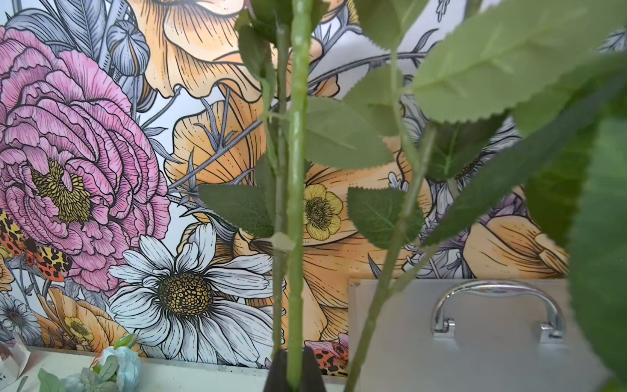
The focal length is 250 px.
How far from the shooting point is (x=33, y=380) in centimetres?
38.8

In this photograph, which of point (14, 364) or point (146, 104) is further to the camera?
point (14, 364)

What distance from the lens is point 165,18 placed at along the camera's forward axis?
10.20 inches

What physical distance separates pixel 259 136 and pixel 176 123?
0.103m

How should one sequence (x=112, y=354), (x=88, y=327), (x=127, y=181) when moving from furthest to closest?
1. (x=88, y=327)
2. (x=112, y=354)
3. (x=127, y=181)

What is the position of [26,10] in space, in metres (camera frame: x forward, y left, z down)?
(0.272, 0.325, -0.195)

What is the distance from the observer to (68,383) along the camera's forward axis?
0.311 meters

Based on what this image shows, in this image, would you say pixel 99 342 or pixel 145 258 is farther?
pixel 99 342

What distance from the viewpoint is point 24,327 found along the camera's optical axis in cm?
47.0

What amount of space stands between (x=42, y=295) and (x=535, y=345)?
738mm

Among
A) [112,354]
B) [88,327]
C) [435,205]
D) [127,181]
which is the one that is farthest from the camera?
[88,327]

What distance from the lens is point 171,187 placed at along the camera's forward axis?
0.319 meters

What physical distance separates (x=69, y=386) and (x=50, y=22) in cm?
43.6

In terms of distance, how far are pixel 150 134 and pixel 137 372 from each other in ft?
1.130

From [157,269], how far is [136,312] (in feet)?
0.378

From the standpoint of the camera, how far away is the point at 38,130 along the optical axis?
12.51 inches

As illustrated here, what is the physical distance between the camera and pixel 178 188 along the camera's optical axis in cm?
31.8

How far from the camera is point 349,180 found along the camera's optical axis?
0.940 feet

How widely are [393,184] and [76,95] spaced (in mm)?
394

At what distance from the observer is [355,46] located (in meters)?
0.247

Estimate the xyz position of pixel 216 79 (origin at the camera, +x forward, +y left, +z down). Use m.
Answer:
(0.271, 0.106, -0.116)

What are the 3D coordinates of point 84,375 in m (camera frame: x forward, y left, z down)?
(0.328, 0.341, 0.247)

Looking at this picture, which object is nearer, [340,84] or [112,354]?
[340,84]
